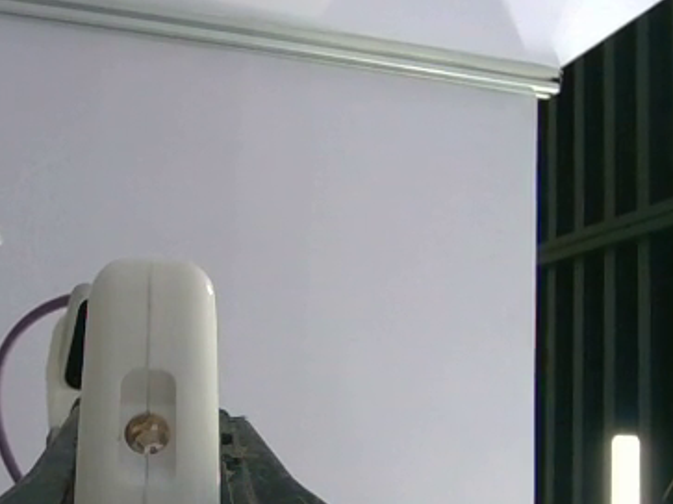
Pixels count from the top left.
Measured from the camera, the surface at (340, 264) is 105.0 centimetres away.
Seen from the camera, of the surface at (368, 176) and the surface at (605, 388) the further one is the surface at (605, 388).
The real-world distance between the surface at (499, 430) and the surface at (623, 493) is approximately 169.3 centimetres.
Depth-wise, the surface at (623, 493) exceeds the surface at (499, 430) by 148.2 centimetres.
